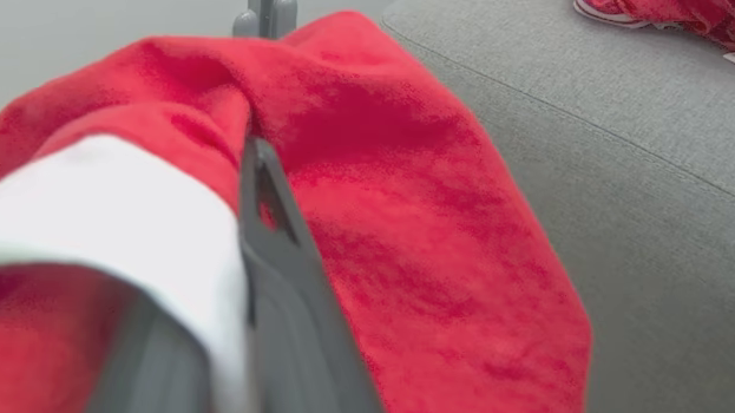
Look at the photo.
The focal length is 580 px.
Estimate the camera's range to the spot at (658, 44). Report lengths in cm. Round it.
It's roughly 48 cm from the lens.
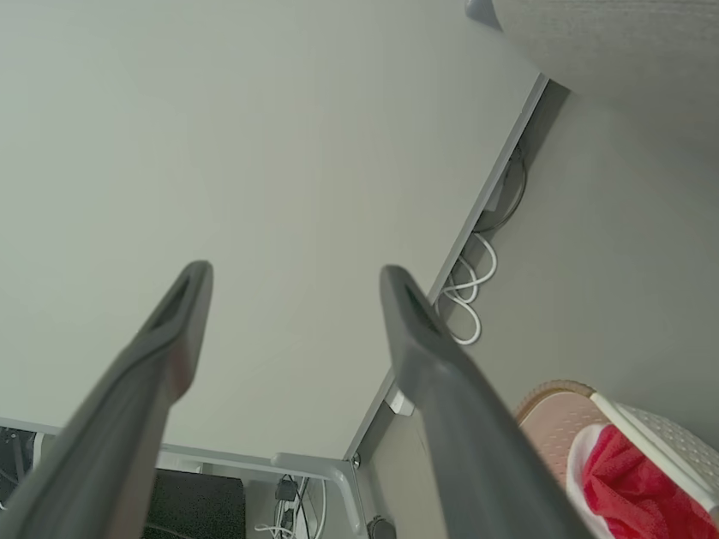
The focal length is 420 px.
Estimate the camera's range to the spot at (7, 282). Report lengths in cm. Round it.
It's roughly 61 cm from the lens.
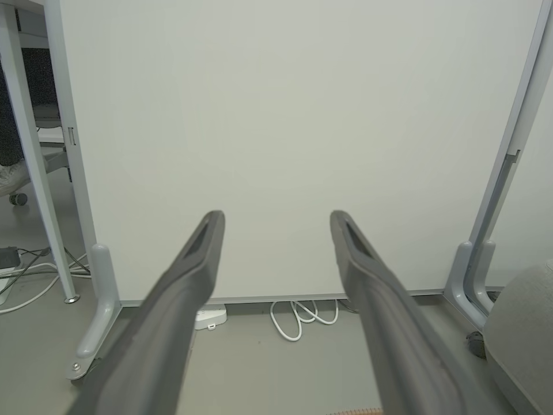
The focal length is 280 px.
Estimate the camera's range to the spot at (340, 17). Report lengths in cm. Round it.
It's roughly 52 cm from the lens.
